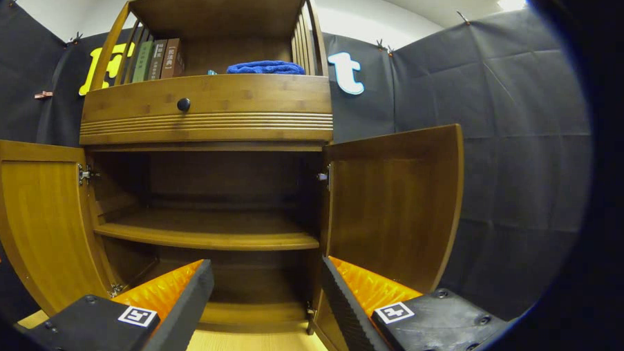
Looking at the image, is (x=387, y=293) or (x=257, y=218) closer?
(x=387, y=293)

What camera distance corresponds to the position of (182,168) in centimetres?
73.3

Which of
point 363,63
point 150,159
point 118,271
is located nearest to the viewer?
point 118,271

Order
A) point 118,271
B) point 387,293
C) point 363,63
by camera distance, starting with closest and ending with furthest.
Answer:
point 387,293, point 118,271, point 363,63

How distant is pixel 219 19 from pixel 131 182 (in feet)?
2.415

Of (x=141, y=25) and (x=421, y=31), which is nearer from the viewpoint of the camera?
(x=141, y=25)

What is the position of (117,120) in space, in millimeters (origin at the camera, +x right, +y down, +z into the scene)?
(-388, -125, 308)

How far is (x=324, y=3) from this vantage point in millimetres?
1058

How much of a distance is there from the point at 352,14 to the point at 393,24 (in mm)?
374

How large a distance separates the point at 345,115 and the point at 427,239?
950 mm

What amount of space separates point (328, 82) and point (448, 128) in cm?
31.5

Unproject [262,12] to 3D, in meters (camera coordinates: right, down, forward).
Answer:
(-0.131, -0.646, 0.562)

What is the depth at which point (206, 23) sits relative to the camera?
564mm

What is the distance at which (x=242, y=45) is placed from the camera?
736 mm

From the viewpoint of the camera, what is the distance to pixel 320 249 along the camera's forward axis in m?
0.455

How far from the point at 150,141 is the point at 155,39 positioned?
67.9cm

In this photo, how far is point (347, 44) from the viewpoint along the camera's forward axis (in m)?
1.093

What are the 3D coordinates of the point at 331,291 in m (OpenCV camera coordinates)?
(0.016, 0.081, 0.121)

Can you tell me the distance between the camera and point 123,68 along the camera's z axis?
0.403 metres

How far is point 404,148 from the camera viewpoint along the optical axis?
0.767 feet

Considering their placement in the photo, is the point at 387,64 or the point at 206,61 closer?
the point at 206,61

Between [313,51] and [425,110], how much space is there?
0.728 meters

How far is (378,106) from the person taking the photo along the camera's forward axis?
1134mm
